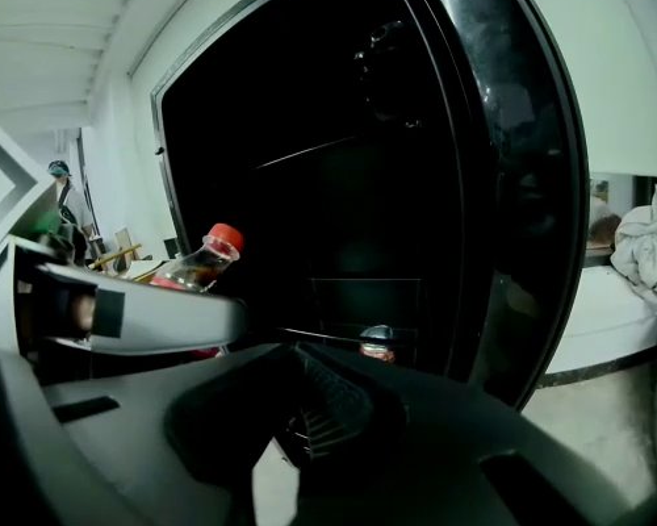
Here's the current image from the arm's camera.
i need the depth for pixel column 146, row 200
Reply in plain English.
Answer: Close to 136.1 centimetres.
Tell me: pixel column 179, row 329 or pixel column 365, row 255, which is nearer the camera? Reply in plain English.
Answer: Pixel column 179, row 329 is closer to the camera.
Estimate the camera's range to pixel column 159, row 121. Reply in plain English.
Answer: I'd say 18.3 centimetres.
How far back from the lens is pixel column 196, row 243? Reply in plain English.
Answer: That's 25.0 centimetres.
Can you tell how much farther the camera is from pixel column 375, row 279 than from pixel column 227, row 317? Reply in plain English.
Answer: 39.5 centimetres, approximately.
